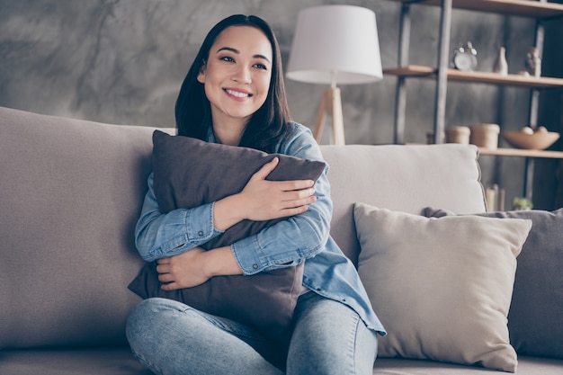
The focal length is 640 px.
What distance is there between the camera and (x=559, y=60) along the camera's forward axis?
4055 millimetres

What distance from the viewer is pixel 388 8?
3.81m

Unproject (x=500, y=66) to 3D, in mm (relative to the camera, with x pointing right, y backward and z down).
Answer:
(1229, -3615, -676)

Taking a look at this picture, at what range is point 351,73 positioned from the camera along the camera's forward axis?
3264 millimetres

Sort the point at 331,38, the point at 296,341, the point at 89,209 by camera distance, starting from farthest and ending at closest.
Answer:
the point at 331,38
the point at 89,209
the point at 296,341

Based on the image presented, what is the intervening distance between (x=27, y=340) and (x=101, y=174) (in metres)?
0.41

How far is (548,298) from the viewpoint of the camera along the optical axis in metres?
1.59

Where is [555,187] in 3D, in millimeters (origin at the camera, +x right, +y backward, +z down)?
(1759, -4137, 0)

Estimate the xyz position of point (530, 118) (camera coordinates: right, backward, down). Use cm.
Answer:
(151, -392, -42)

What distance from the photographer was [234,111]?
1623 mm

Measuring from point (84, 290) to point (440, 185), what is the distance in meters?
1.02

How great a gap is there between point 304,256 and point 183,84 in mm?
609

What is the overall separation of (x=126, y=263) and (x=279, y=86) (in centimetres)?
59

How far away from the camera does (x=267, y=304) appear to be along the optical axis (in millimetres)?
1369

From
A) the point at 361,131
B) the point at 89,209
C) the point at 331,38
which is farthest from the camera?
the point at 361,131

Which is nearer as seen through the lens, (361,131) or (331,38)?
(331,38)

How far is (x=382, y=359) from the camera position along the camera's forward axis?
1544mm

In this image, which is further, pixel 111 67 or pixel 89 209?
pixel 111 67

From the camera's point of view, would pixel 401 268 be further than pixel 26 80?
No

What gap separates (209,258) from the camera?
1.40m

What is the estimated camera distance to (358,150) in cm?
185

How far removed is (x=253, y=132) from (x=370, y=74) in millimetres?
1493

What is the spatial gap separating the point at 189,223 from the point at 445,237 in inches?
25.1
